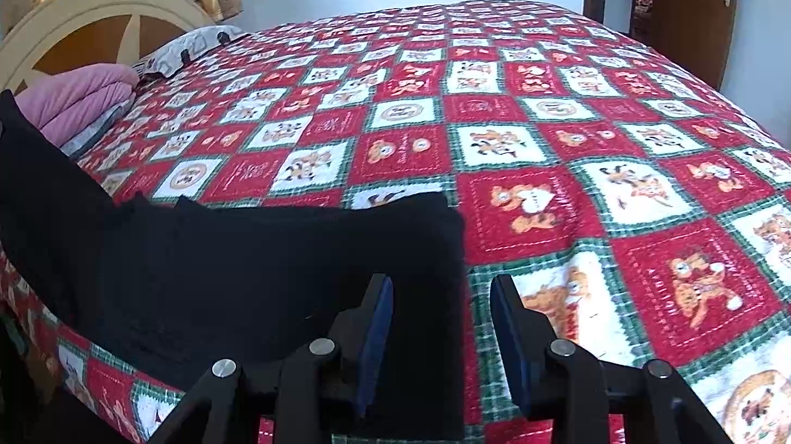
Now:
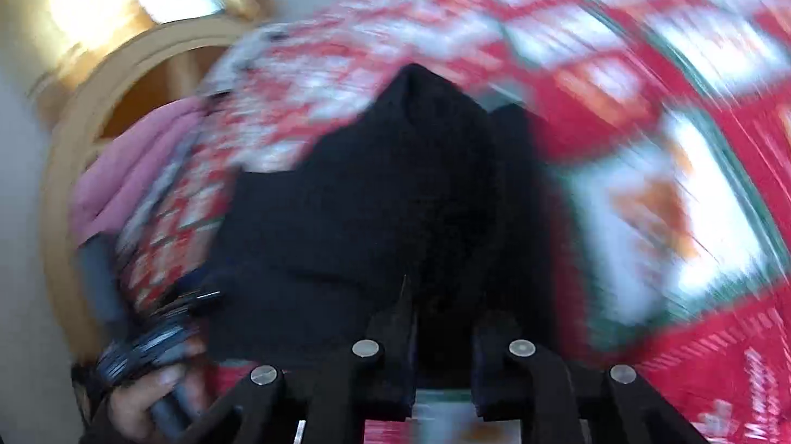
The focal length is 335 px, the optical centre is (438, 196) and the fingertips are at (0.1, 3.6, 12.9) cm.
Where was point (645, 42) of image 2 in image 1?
[567, 168]
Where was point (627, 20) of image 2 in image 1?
[556, 143]
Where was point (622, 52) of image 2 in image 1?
[547, 174]
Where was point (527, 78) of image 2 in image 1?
[459, 180]
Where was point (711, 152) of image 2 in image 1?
[603, 273]
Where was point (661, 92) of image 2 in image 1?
[572, 217]
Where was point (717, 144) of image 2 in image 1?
[609, 267]
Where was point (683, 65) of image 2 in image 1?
[595, 196]
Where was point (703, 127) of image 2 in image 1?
[600, 252]
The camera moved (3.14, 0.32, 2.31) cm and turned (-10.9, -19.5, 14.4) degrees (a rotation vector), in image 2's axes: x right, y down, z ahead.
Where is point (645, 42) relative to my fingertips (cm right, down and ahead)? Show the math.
In image 1: (567, 168)
Lens distortion: too large to triangulate
Depth ≈ 18.3 cm
Right of the camera ≈ 14.5 cm
Down from the camera ≈ -10.8 cm
Offset = (right, down, depth) - fingertips = (14.5, -10.8, 18.3) - (0.1, 3.6, 12.9) = (14.4, -14.4, 5.4) cm
Between the fingers? no
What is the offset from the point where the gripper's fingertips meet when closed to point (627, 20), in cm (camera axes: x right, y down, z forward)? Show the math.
In image 1: (556, 143)
Lens distortion: too large to triangulate
Depth ≈ 21.6 cm
Right of the camera ≈ 15.6 cm
Down from the camera ≈ -14.6 cm
Offset = (right, down, depth) - fingertips = (15.6, -14.6, 21.6) - (0.1, 3.6, 12.9) = (15.5, -18.2, 8.7) cm
Between the fingers? no
